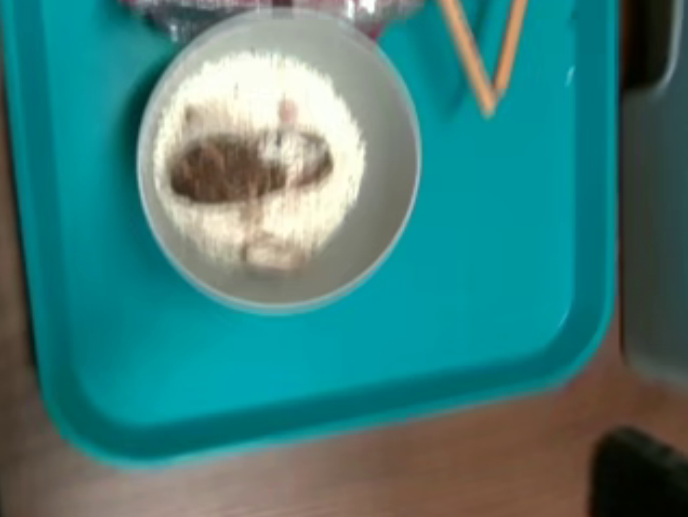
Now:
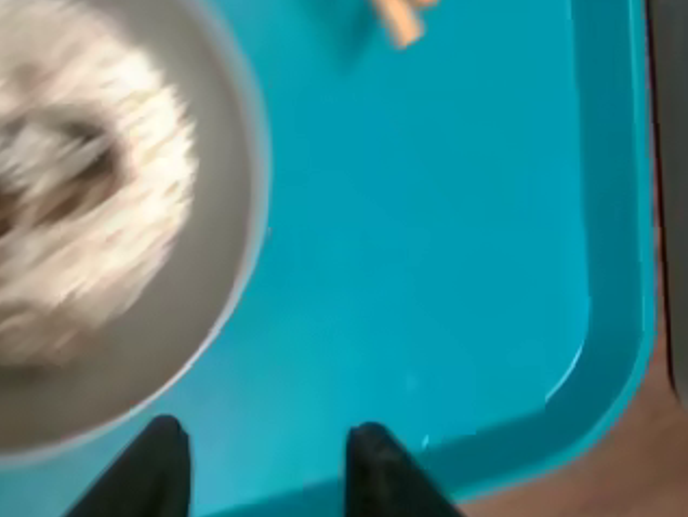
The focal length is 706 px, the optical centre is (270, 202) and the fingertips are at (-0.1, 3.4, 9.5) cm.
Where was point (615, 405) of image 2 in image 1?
[585, 352]
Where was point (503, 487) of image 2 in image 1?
[514, 395]
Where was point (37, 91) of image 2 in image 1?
[292, 115]
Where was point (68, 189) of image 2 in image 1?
[309, 170]
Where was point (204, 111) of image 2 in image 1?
[374, 136]
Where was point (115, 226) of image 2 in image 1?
[319, 195]
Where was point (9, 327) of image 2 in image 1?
[261, 245]
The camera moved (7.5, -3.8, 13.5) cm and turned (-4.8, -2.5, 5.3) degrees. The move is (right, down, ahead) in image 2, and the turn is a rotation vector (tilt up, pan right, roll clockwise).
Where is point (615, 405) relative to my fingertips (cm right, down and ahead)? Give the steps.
Match in image 1: (585, 352)
Lens distortion: small
Without the rotation = (585, 352) rotated by (4.8, 2.5, -5.3) degrees = (628, 262)
Disparity in y = 262 − 405 = -143 px
Pixels from centre = 262 − 202 = 60 px
Depth = (focal length × move down − pixels from centre × move ahead) ÷ disparity = (706 × (-3.8) − 60 × 13.5) ÷ (-143) = (-2682.8 − 810) ÷ (-143) = -3492.8 ÷ (-143) = 24.4 cm
Right of the camera ≈ 12.1 cm
Down from the camera ≈ 7.1 cm
Offset = (right, down, depth) − fingertips = (12.1, 7.1, 24.4) − (-0.1, 3.4, 9.5) = (12.2, 3.7, 14.9) cm
Between the fingers? no
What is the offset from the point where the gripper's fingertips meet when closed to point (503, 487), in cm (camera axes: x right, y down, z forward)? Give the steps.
Match in image 1: (514, 395)
Lens distortion: small
Without the rotation = (514, 395) rotated by (4.8, 2.5, -5.3) degrees = (558, 311)
Disparity in y = 311 − 487 = -176 px
Pixels from centre = 311 − 202 = 109 px
Depth = (focal length × move down − pixels from centre × move ahead) ÷ disparity = (706 × (-3.8) − 109 × 13.5) ÷ (-176) = (-2682.8 − 1471.5) ÷ (-176) = -4154.3 ÷ (-176) = 23.6 cm
Right of the camera = (x − centre x) × depth ÷ focal length = (503 − 270) × 23.6 ÷ 706 = 7.8 cm
Down from the camera = (y − centre y) × depth ÷ focal length = (487 − 202) × 23.6 ÷ 706 = 9.5 cm
Offset = (right, down, depth) − fingertips = (7.8, 9.5, 23.6) − (-0.1, 3.4, 9.5) = (7.9, 6.1, 14.1) cm
Between the fingers? no
